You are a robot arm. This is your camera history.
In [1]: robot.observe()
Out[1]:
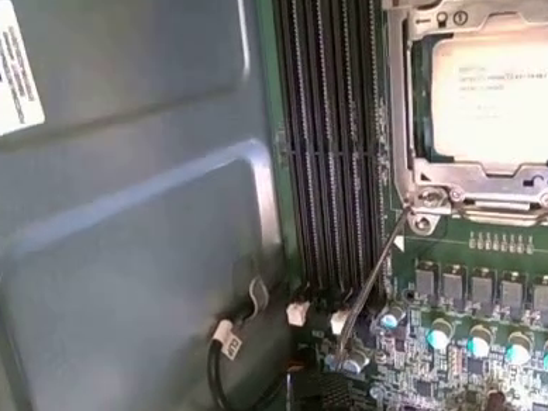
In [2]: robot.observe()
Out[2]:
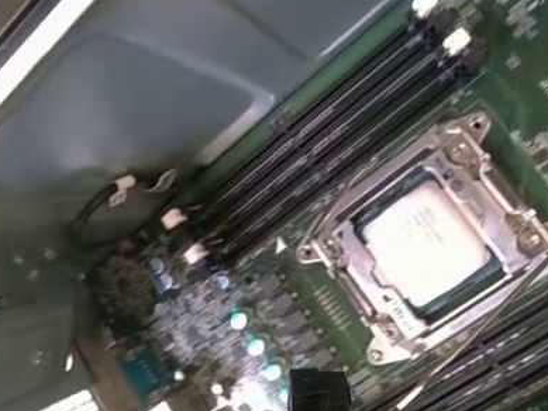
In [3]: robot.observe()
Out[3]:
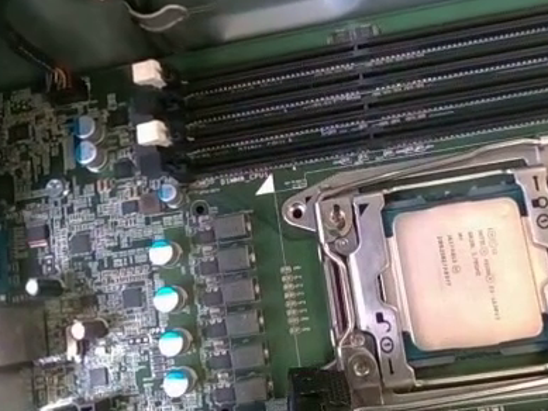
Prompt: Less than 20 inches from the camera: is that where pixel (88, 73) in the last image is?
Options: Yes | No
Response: Yes

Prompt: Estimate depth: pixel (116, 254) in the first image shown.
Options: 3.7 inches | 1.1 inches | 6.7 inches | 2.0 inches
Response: 6.7 inches

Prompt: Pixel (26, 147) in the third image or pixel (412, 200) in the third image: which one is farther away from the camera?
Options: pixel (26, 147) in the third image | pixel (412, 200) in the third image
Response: pixel (26, 147) in the third image

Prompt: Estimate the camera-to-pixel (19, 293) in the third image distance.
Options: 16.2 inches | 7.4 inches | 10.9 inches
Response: 7.4 inches

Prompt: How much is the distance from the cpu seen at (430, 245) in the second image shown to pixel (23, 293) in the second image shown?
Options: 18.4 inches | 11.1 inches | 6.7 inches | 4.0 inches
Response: 6.7 inches

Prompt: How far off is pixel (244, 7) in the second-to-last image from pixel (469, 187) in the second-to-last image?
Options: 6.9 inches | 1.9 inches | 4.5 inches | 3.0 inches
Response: 4.5 inches

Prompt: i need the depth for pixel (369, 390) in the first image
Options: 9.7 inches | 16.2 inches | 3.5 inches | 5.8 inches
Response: 9.7 inches

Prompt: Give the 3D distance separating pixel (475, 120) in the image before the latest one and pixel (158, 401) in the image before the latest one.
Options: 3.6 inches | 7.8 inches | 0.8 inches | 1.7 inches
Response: 7.8 inches

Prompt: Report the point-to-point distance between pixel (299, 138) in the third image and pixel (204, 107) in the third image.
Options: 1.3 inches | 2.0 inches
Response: 1.3 inches

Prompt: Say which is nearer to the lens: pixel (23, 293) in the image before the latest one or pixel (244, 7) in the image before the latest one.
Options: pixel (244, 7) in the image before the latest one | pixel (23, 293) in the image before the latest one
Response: pixel (244, 7) in the image before the latest one

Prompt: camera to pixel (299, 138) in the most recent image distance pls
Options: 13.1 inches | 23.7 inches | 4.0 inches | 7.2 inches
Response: 7.2 inches

